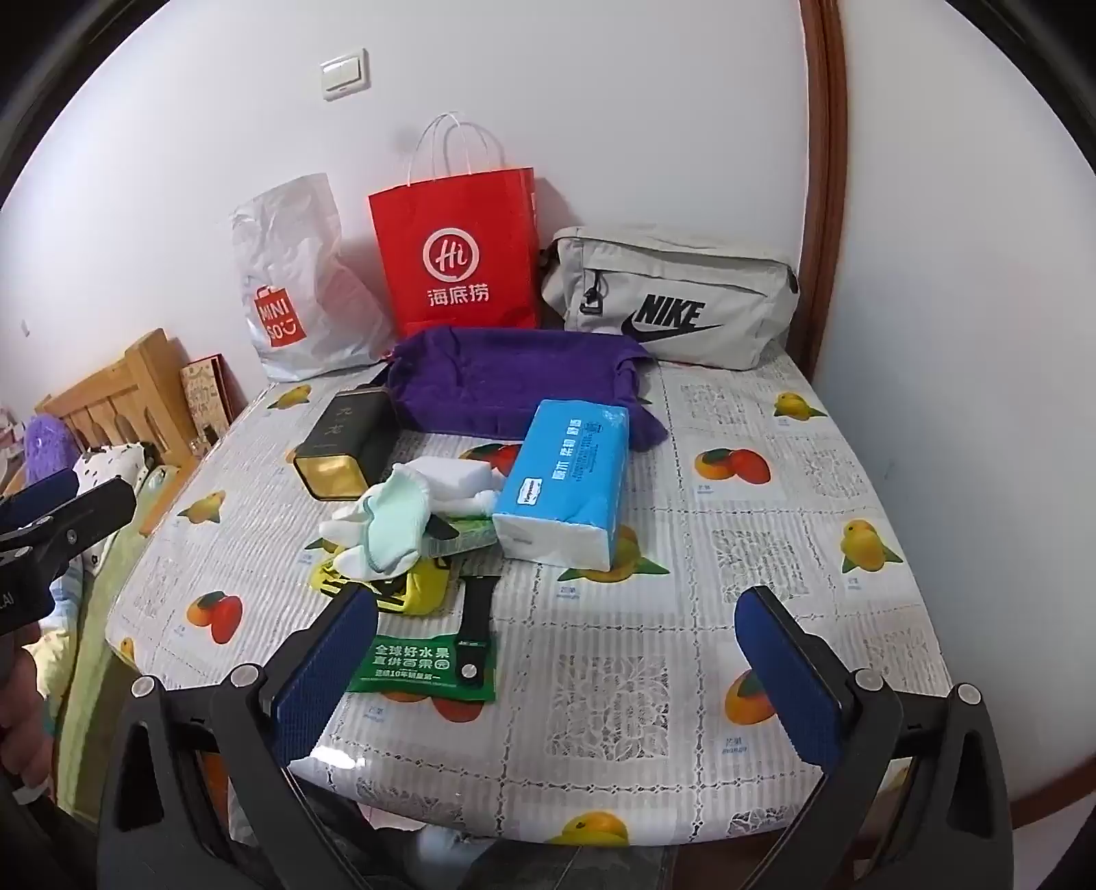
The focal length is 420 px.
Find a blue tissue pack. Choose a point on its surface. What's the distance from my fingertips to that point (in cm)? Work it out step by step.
Where the fingertips would meet: at (560, 582), depth ≈ 12.9 cm
Blue tissue pack: at (557, 505), depth ≈ 31.1 cm
Forward = object depth − fingertip depth = 31.1 − 12.9 = 18.2 cm
Right of the fingertips ≈ -0.1 cm
Down from the fingertips ≈ -0.7 cm
Distance = √(forward² + right² + down²) = √(18.2² + (-0.1)² + (-0.7)²) = 18.2 cm
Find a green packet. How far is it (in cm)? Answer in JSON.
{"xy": [397, 665], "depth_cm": 26.9}
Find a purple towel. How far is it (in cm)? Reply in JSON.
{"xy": [466, 381], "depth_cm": 56.0}
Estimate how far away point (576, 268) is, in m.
0.556
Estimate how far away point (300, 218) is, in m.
0.436
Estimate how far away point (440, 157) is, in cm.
54.0
